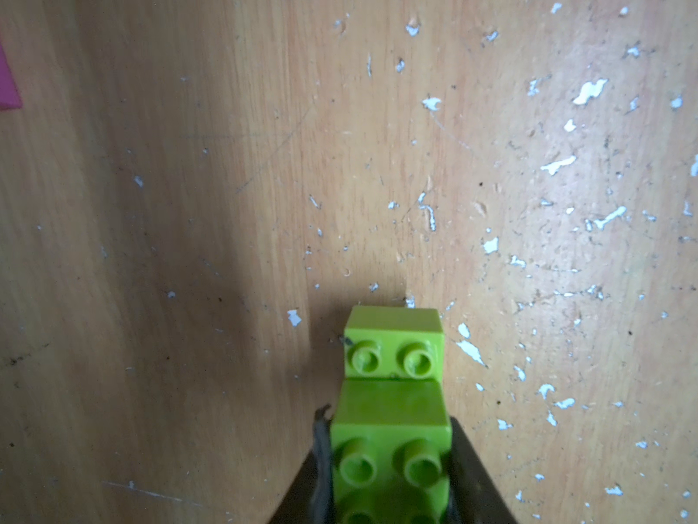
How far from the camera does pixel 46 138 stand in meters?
0.135

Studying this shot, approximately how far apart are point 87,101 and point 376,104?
0.113 meters

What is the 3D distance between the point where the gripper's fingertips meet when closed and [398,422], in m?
0.028

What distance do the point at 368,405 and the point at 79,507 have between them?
0.212m

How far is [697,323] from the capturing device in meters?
0.106

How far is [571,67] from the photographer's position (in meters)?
0.096

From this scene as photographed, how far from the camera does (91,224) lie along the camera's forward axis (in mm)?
141

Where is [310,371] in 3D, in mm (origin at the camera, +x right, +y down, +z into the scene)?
(-17, 48, 141)

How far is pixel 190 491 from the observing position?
17.0 cm

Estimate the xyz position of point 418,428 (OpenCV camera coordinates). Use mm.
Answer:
(17, 38, 69)

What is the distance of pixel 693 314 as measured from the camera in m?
0.105

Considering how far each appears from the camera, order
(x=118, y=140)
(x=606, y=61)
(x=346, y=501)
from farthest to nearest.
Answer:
(x=118, y=140), (x=606, y=61), (x=346, y=501)

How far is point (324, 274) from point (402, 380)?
0.058 m

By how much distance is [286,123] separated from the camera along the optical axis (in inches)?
4.61

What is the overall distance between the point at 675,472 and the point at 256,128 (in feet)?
0.796

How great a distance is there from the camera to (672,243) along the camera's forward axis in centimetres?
10.1

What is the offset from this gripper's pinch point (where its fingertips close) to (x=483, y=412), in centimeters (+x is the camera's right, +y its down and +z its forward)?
(5.2, 1.5, 3.8)

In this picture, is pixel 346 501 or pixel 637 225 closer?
pixel 346 501

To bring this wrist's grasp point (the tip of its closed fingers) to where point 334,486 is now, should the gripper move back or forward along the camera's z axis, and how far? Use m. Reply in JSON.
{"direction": "back", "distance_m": 0.021}

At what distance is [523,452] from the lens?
0.436 feet

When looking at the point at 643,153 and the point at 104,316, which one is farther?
the point at 104,316

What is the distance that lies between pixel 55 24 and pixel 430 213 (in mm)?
153

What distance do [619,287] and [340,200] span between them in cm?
12.0

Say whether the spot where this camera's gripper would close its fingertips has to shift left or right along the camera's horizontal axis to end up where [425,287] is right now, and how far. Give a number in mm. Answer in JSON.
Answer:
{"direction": "right", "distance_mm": 21}

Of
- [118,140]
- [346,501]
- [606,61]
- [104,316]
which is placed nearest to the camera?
[346,501]

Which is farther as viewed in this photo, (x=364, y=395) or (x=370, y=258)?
(x=370, y=258)

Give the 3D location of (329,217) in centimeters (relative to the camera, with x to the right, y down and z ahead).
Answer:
(-0.7, -1.7, 12.3)
